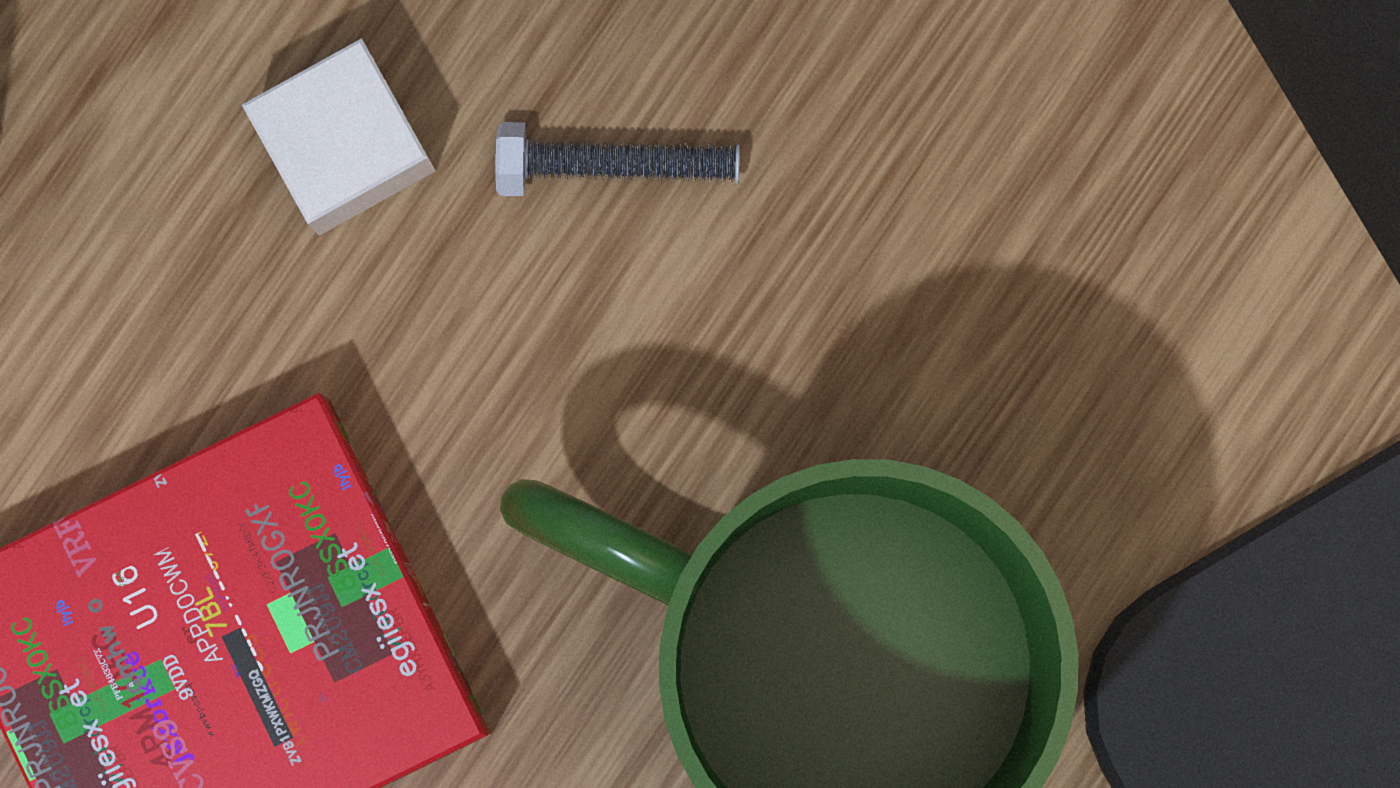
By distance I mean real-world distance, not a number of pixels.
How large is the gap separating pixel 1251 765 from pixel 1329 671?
0.93 inches

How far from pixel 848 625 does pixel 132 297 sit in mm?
154

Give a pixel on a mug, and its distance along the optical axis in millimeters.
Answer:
[845,630], 918 millimeters

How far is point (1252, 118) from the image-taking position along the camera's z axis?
92.7cm

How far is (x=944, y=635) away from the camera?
91.8 cm

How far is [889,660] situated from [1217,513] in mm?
70

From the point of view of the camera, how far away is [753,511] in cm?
83.2

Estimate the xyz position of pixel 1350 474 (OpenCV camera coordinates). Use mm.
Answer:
(126, 16, 915)

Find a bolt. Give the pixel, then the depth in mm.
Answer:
[602, 161], 919 mm

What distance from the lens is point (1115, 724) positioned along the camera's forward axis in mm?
911

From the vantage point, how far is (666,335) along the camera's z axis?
92.5 centimetres

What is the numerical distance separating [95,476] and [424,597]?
0.069 m

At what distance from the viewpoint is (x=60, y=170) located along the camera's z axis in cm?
92.8

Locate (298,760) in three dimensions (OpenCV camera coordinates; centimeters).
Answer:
(-7.6, 6.9, 89.3)

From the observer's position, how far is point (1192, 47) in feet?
3.045

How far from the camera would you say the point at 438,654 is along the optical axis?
89.4cm
